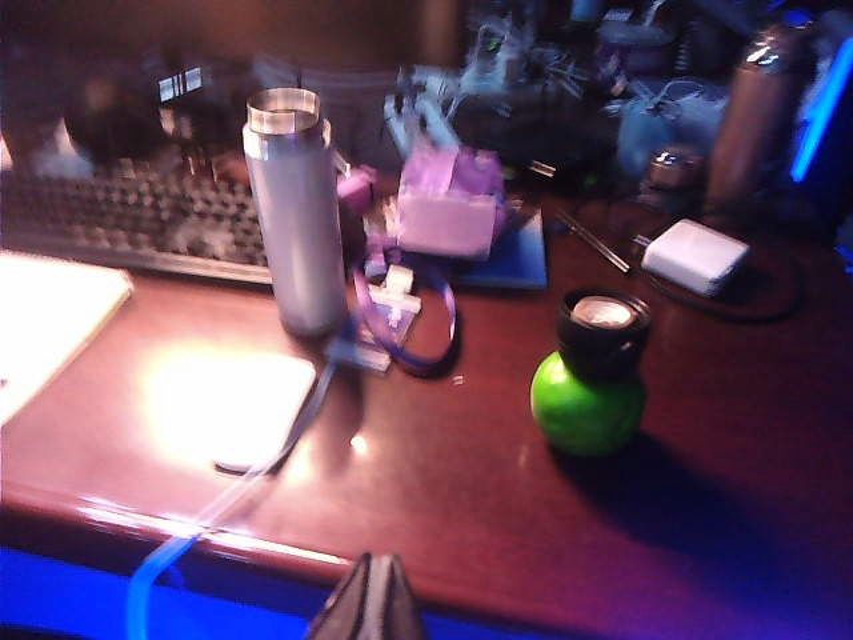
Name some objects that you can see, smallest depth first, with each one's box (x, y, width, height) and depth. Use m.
- silver metal tumbler: [243, 88, 104, 248]; 0.452 m
- white paper notebook: [0, 249, 132, 176]; 0.563 m
- pink box: [397, 147, 109, 113]; 0.592 m
- purple wristband: [352, 263, 106, 114]; 0.615 m
- white power adapter: [641, 220, 108, 77]; 0.622 m
- brown thermos bottle: [704, 24, 110, 191]; 0.626 m
- blue book: [453, 213, 95, 76]; 0.649 m
- computer keyboard: [0, 171, 271, 113]; 0.649 m
- metal pen: [557, 209, 73, 64]; 0.657 m

